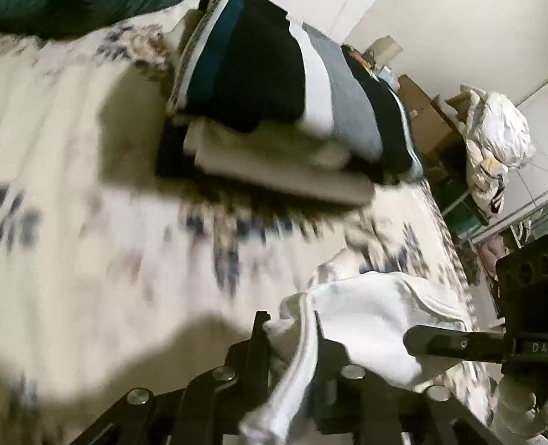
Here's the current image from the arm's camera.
Give a pixel on the floral bedspread, and its distance along the optical axis in centimeters.
Answer:
51,209, 19.6 cm
